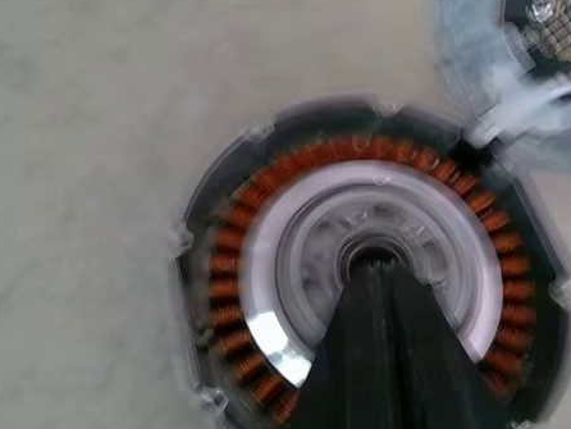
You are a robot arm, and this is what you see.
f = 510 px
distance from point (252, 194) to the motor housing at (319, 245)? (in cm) Around 2.0 cm
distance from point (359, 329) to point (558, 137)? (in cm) Around 8.0 cm
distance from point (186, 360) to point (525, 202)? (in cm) Around 9.4 cm
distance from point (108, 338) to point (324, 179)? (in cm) Around 6.7 cm
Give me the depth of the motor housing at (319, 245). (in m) Around 0.119 m
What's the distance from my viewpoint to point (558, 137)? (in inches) Around 4.7 in
